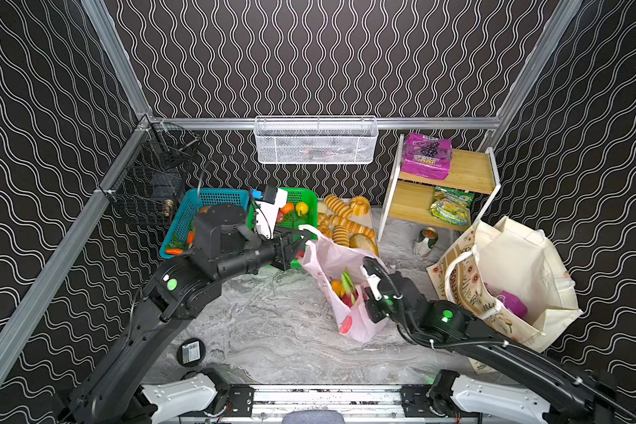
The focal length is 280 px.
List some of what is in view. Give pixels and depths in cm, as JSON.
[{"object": "floral canvas tote bag", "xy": [507, 275], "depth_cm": 82.5}, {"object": "yellow pumpkin shaped bread", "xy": [360, 206], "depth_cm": 117.3}, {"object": "green apple tea snack bag", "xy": [451, 206], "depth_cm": 97.5}, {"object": "white wooden shelf rack", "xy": [474, 172], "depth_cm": 87.1}, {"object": "braided pale bread", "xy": [323, 220], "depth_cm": 113.1}, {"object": "green tea can", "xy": [427, 238], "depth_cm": 98.8}]
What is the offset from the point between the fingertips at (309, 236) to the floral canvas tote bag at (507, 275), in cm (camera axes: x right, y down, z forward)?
59.2, 11.5, 26.3
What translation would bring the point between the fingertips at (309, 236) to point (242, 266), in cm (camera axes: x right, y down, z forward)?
-10.9, 4.9, -11.3
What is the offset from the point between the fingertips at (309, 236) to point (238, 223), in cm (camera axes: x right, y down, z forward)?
-9.9, -1.8, -17.6
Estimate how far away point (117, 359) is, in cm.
37.2
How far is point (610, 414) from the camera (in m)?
0.392
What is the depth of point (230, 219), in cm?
38.9
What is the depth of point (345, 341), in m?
0.867
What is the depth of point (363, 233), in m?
1.109
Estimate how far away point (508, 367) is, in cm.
46.2
